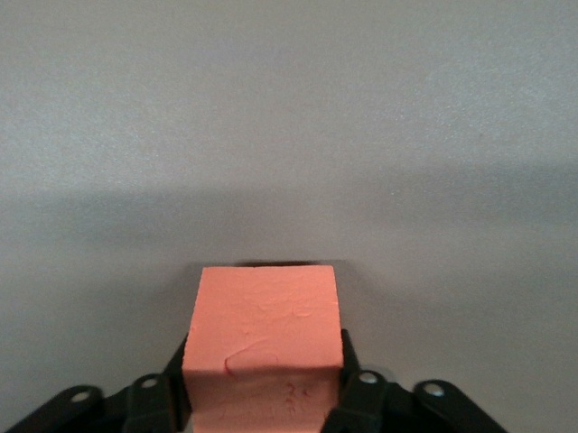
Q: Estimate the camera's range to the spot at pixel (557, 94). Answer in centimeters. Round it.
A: Roughly 17 cm from the viewpoint.
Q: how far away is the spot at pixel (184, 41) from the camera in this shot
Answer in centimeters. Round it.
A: 17 cm or so.
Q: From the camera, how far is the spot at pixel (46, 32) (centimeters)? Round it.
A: Depth: 17 cm.
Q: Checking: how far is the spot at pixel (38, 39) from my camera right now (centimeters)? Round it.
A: It's 17 cm away.
